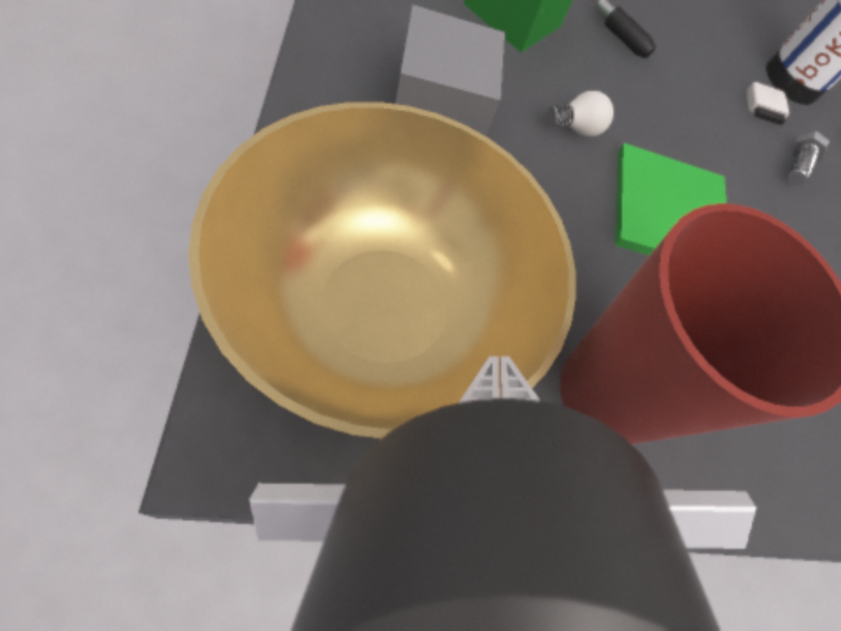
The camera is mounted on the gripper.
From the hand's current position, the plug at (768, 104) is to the right.
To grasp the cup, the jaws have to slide right.
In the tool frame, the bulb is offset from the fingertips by 0.050 m to the right, 0.071 m up and 0.171 m forward.
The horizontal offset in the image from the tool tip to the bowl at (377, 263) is 0.056 m to the left.
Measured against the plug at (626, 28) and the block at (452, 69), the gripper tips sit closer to the block.
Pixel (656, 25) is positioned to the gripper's right.
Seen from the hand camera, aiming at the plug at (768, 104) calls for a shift up.
